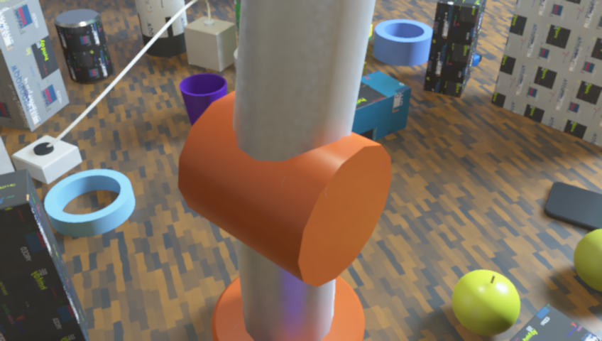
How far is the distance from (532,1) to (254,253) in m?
0.594

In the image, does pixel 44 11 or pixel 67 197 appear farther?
pixel 44 11

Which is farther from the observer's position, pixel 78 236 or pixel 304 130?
pixel 78 236

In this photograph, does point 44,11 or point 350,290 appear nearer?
point 350,290

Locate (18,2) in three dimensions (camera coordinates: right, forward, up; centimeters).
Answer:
(-39.5, 73.2, 23.5)

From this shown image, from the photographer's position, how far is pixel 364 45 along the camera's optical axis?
0.322 m

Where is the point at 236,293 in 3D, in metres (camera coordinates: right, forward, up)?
(-0.062, 0.503, -0.118)

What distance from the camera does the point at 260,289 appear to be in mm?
409

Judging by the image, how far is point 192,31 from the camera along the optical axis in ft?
3.052

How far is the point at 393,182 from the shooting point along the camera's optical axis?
2.286 feet

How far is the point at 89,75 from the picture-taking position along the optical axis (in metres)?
0.901

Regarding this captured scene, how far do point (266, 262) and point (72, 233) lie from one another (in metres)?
0.330

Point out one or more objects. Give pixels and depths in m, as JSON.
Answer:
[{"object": "can", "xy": [84, 46], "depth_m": 0.870}]

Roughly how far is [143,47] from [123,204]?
514 millimetres

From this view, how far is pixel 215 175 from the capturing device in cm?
35.7

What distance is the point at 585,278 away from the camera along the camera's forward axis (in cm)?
53.8

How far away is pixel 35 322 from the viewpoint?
44.1 centimetres

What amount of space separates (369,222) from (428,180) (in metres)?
0.331
